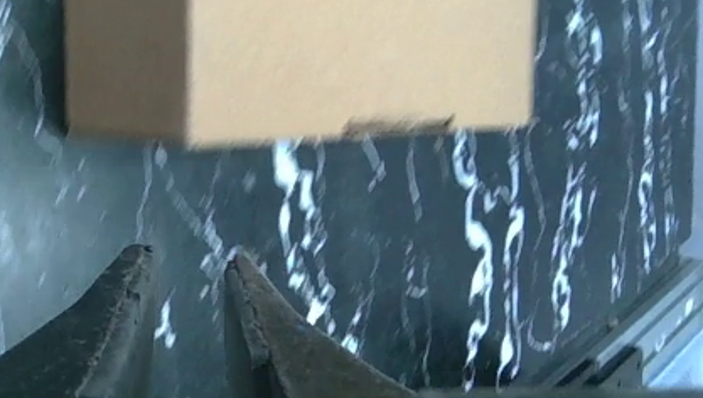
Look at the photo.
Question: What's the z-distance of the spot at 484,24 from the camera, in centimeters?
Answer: 27.9 cm

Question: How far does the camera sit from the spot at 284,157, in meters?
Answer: 0.293 m

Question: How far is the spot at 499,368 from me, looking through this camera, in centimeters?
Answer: 46.4 cm

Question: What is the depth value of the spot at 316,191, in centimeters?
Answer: 31.1 cm

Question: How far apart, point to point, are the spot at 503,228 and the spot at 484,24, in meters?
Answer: 0.191 m

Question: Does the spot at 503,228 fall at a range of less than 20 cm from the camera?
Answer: no

